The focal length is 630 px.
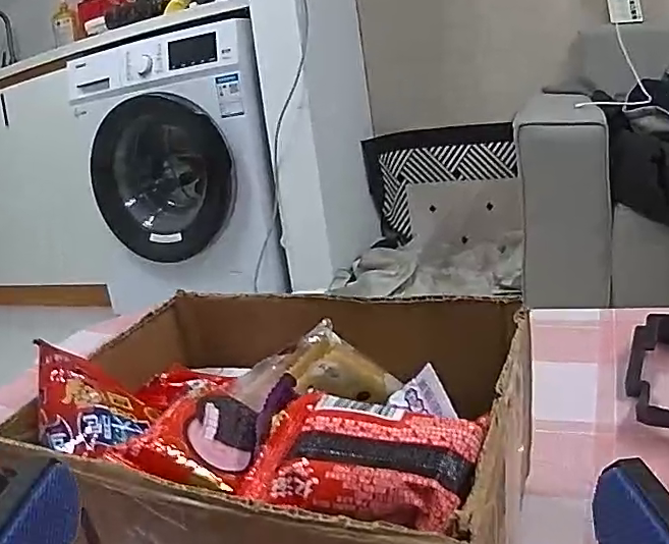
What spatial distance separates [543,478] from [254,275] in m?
1.53

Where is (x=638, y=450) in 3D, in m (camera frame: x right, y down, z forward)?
(0.176, 0.102, 0.320)

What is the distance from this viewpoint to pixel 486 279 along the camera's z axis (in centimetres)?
186.9

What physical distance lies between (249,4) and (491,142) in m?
0.93

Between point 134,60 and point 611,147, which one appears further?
point 134,60

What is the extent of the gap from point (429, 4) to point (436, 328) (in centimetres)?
194.6

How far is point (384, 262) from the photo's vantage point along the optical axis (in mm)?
1956

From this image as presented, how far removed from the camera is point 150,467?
214mm

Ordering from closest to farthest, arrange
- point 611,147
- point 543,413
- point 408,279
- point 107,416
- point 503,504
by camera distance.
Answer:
point 503,504 → point 107,416 → point 543,413 → point 611,147 → point 408,279

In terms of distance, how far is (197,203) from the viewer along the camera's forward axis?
72.07 inches

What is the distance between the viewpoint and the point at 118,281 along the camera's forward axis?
6.585ft

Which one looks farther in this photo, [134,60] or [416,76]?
[416,76]

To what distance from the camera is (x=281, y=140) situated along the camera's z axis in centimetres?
167.7

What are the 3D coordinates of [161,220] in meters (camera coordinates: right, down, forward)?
(-0.525, -0.157, 1.844)

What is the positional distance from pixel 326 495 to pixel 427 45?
2.07 metres

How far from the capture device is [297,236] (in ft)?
5.79

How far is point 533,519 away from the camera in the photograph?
0.940 feet

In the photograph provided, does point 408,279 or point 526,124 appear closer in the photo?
point 526,124

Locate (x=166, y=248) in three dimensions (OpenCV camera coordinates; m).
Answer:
(-0.497, -0.072, 1.807)

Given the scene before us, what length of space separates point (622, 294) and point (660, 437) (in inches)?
40.12

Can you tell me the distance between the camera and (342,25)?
190.6 cm

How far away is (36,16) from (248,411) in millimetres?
2963

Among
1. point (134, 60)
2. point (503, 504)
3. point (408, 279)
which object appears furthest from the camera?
point (408, 279)
